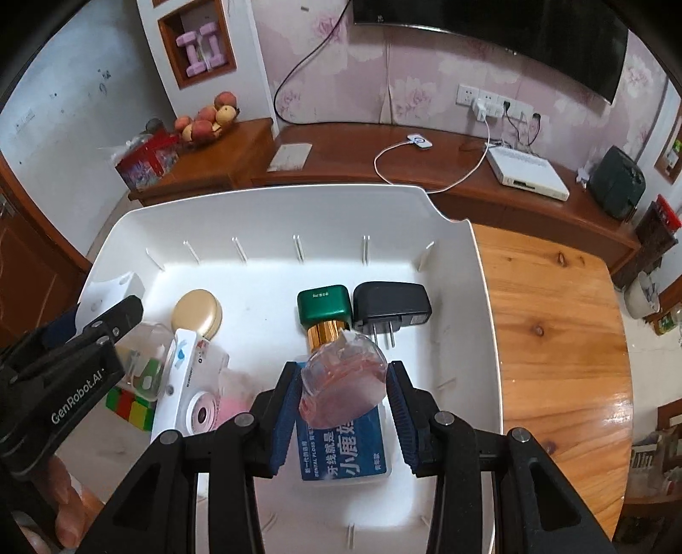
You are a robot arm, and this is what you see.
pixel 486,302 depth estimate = 12.5 centimeters
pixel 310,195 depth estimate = 17.8 centimeters
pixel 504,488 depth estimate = 5.3 centimeters
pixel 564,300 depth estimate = 21.5 centimeters
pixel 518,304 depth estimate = 21.6 centimeters
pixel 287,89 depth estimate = 78.5 centimeters
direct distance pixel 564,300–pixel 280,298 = 29.9 centimeters
